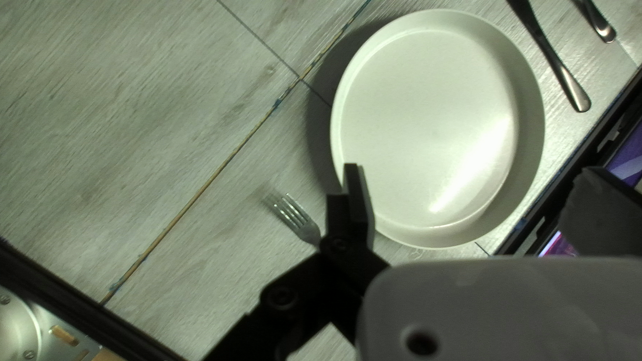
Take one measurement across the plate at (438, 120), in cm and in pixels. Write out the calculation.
Real size: about 25.0 cm
Edge pixels: (371, 37), (506, 217)
Size in the image = sqrt((506 - 371)^2 + (217 - 37)^2) = 225 px
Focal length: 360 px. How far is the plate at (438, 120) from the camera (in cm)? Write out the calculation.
Distance = focal length * real size / size in the image = 360 * 25.0 / 225 = 40.0 cm
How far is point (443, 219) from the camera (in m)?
0.41
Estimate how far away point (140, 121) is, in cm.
33.5
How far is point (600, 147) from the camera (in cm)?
45.2
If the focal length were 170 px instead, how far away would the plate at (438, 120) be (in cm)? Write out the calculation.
Distance = focal length * real size / size in the image = 170 * 25.0 / 225 = 18.9 cm
